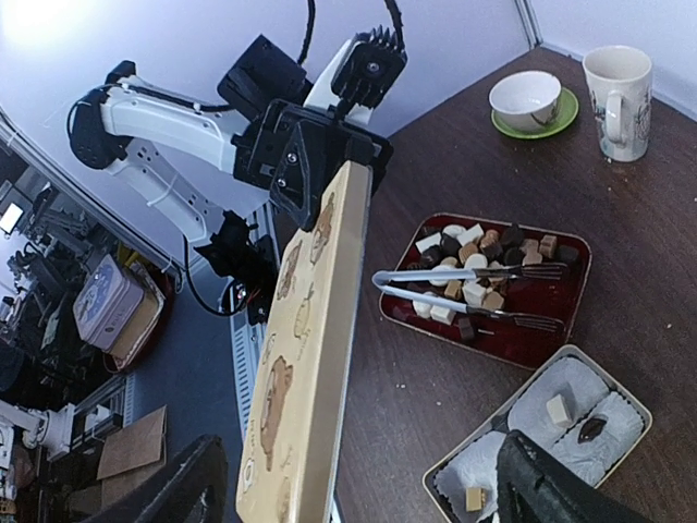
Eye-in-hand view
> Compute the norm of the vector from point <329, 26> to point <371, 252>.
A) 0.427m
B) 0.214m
A
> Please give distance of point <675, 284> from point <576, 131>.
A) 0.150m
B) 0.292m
B
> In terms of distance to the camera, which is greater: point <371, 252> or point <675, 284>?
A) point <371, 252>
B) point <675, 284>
A
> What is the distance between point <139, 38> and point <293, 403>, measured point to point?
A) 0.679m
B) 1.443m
A
